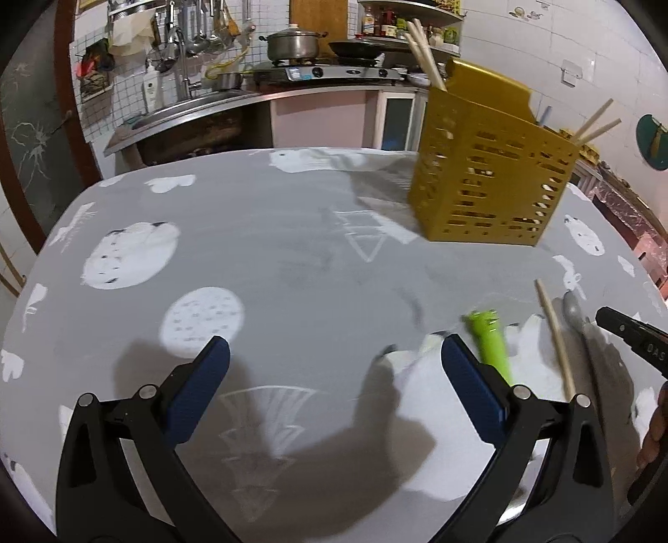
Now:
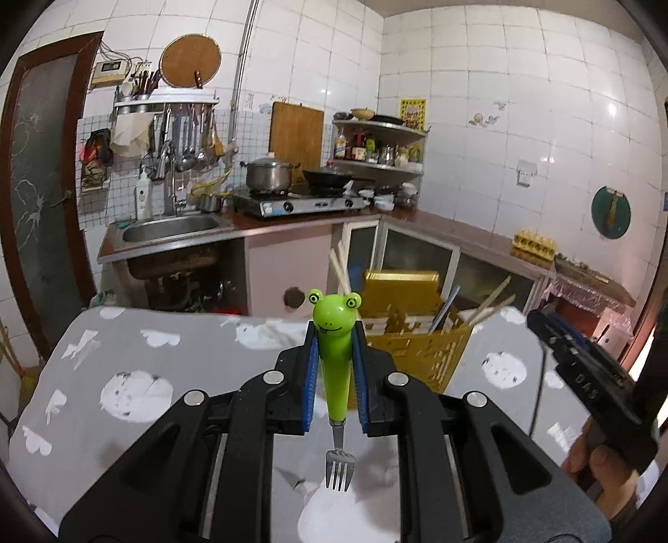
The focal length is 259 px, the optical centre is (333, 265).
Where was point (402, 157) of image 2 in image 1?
[437, 37]
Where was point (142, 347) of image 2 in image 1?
[144, 198]
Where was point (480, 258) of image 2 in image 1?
hidden
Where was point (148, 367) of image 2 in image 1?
[149, 216]
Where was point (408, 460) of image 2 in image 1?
on the gripper
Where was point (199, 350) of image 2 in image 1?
[220, 183]
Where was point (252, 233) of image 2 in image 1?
[279, 96]
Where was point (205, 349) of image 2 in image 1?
[228, 181]
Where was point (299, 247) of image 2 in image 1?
[331, 114]
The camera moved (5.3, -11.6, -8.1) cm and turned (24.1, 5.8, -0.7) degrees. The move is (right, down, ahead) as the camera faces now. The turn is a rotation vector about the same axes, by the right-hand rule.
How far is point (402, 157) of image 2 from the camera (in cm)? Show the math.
Match in image 1: (437, 37)
Lens distortion: too large to triangulate
Depth: about 177.8 cm
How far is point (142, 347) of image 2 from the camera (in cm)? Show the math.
Match in image 1: (144, 198)
Lens distortion: too large to triangulate
Depth: about 32.0 cm
